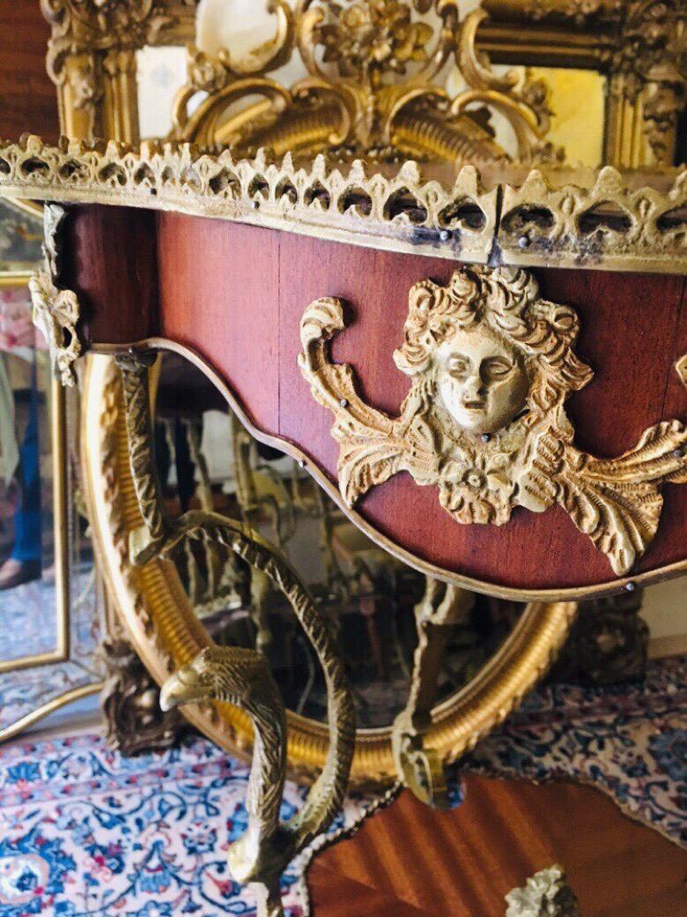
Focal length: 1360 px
Q: Compute the depth of the mirror glass at (312, 548) in camera coordinates. Reply in plain English.
A: The camera sees the mirror glass at (312, 548) at a depth of 1.53 metres.
Q: Compute the depth of the gilded oval frame at (184, 634) in camera coordinates. Reply in plain English.
A: The camera sees the gilded oval frame at (184, 634) at a depth of 1.45 metres.
Q: Compute the depth of the curved brass leg at (424, 690) in camera coordinates. Reply in plain English.
A: The camera sees the curved brass leg at (424, 690) at a depth of 1.38 metres.
